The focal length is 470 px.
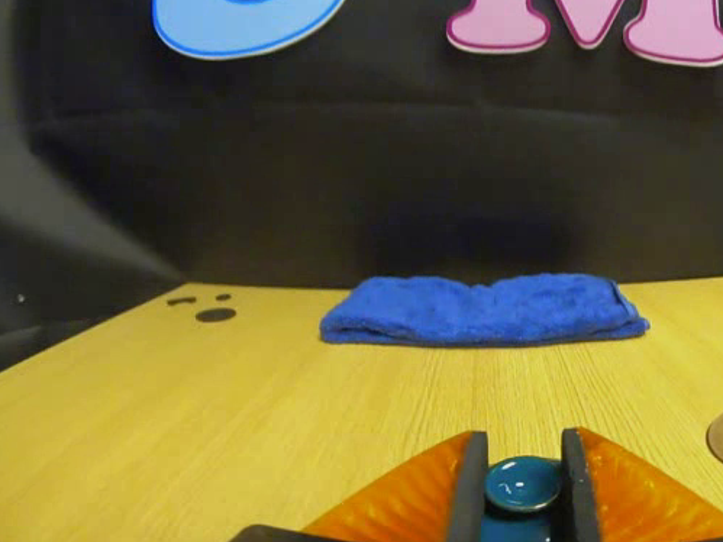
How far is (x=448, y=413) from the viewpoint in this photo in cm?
33.5

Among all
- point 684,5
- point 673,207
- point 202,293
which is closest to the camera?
point 684,5

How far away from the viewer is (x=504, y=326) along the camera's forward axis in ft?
1.502

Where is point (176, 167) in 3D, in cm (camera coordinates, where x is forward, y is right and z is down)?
(65.1, -29.1, -15.8)

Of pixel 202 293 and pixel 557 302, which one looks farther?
pixel 202 293

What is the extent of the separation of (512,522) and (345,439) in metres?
0.228

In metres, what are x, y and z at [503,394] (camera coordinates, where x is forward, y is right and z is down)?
(0.354, 0.107, 0.115)

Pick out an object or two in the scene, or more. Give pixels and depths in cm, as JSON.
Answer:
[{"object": "folded blue towel", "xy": [483, 309], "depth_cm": 52.2}, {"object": "wooden table", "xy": [181, 416], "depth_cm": 34.6}, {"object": "blue teacup lid", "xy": [522, 487], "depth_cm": 10.5}]

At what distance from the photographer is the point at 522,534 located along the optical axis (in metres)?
0.093

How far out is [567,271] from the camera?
2.008 feet

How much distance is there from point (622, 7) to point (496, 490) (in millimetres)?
612

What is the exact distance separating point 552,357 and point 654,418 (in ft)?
0.483

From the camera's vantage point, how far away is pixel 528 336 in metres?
0.443

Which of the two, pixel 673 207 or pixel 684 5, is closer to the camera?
pixel 684 5

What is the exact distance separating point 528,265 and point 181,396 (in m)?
0.481

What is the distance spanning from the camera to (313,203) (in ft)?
2.120

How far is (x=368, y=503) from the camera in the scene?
94mm

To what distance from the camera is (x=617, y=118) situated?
50.0 cm
